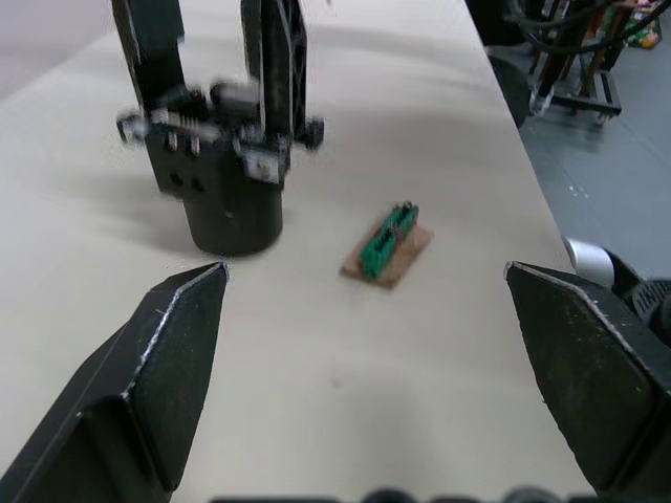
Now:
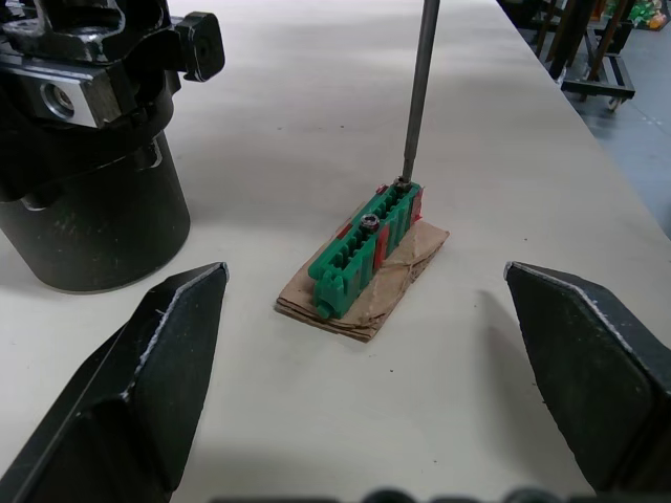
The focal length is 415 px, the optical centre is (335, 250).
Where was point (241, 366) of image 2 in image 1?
[326, 299]
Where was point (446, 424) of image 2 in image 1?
[428, 328]
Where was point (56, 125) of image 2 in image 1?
[252, 177]
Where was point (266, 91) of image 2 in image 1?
hidden
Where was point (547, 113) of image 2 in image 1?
[507, 157]
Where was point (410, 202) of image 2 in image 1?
[412, 216]
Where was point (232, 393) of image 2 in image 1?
[323, 311]
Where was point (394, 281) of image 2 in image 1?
[404, 260]
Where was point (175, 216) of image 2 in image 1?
[280, 219]
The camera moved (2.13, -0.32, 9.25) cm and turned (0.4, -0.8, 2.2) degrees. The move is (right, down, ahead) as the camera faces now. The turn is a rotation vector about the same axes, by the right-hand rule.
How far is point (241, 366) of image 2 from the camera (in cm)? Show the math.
Same point in image 1: (326, 299)
Lens distortion: small
Corrected for the turn = (326, 299) rotated by (-0.4, 0.8, -2.2) degrees = (334, 302)
Parallax in x = 334 - 241 = 93 px
Pixels from centre = 334 - 335 = -1 px
Depth = (focal length · move right - pixels from centre · move ahead) / parallax = (415 · 2.13 - (-1) · 9.25) / 93 = (883.95 - (-9.25)) / 93 = 893.2 / 93 = 9.6 cm
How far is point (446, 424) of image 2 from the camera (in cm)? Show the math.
Same point in image 1: (428, 328)
Lens distortion: small
Corrected for the turn = (428, 328) rotated by (-0.4, 0.8, -2.2) degrees = (437, 328)
Parallax in y = 328 - 424 = -96 px
Pixels from centre = 328 - 250 = 78 px
Depth = (focal length · move down - pixels from centre · move ahead) / parallax = (415 · (-0.32) - 78 · 9.25) / (-96) = (-132.8 - 721.5) / (-96) = -854.3 / (-96) = 8.9 cm
